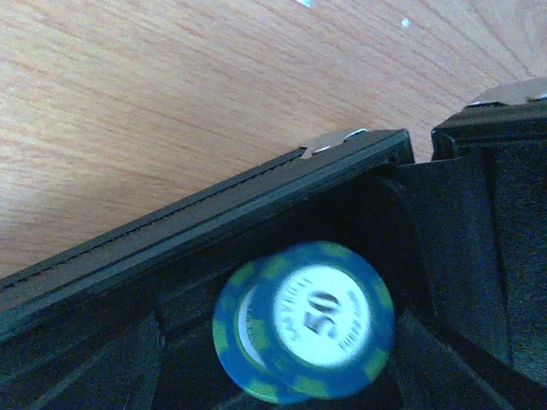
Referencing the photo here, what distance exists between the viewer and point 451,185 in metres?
0.076

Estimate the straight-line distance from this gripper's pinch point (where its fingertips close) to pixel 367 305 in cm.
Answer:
2.8

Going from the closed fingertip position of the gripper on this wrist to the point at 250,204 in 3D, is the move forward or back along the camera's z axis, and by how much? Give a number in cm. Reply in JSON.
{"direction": "back", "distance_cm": 2.2}

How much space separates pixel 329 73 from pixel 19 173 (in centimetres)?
9.0

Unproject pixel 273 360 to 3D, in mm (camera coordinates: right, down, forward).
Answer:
(0, 35, 76)

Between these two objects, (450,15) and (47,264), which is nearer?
(47,264)

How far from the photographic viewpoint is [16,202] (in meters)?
0.084

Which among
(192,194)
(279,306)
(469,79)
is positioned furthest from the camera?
(469,79)

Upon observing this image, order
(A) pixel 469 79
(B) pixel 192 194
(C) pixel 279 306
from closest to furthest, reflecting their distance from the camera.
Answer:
(C) pixel 279 306
(B) pixel 192 194
(A) pixel 469 79

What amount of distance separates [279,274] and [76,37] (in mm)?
76

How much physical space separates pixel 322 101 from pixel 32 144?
0.265 feet

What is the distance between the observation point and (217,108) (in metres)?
0.095

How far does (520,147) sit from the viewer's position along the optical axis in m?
0.068

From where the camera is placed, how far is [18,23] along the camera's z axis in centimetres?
7.6

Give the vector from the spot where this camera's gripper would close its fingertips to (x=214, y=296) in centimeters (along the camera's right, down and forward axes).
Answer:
(-2.0, -0.5, 0.9)

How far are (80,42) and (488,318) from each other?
0.404ft

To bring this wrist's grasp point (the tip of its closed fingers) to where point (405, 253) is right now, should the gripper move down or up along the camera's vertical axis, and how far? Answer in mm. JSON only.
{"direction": "up", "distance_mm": 21}

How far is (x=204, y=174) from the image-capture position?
0.098 meters

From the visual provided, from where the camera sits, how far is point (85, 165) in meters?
0.088

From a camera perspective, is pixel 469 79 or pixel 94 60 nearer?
pixel 94 60

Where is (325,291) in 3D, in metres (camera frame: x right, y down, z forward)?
(0.012, 0.021, 0.079)

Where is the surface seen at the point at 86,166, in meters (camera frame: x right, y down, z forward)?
(-0.049, -0.010, 0.088)

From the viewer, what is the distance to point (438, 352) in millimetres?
68

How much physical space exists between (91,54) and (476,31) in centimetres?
12.6

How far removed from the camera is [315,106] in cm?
10.5

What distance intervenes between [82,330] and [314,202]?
0.254ft
